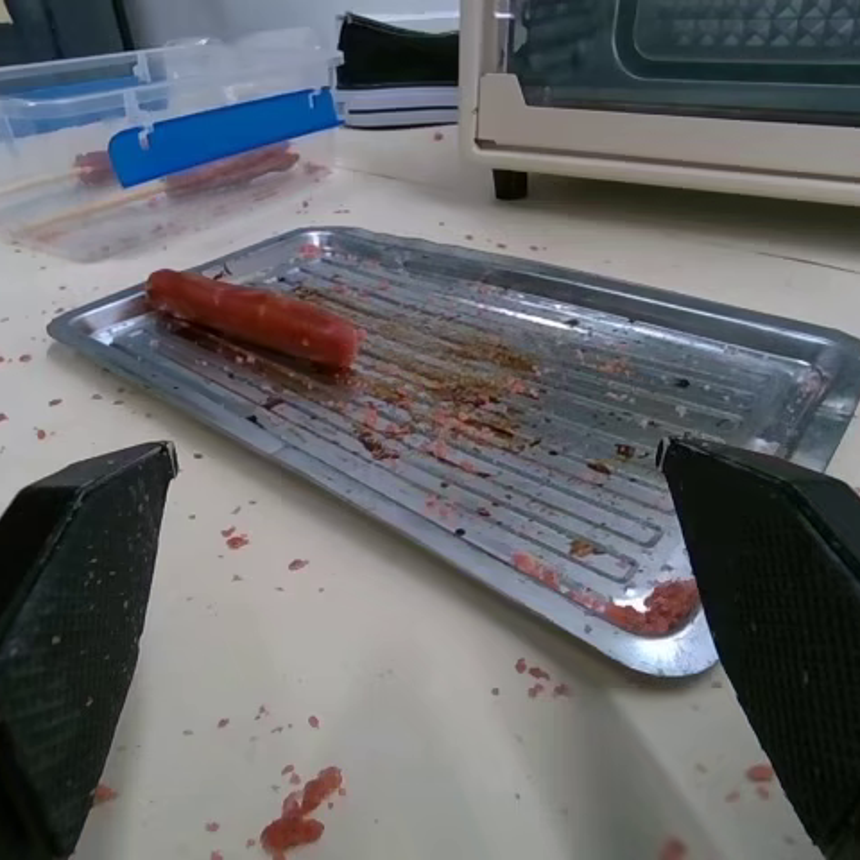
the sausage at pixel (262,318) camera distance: 9 in
